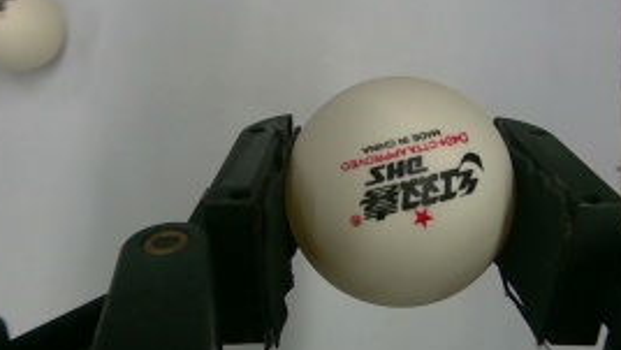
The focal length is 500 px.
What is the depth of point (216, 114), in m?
0.25
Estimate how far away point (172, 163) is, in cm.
24.4
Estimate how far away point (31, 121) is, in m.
0.24
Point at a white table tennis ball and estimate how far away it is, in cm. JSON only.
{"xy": [15, 19], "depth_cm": 21.7}
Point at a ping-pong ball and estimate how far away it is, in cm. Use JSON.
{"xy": [397, 191], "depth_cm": 6.5}
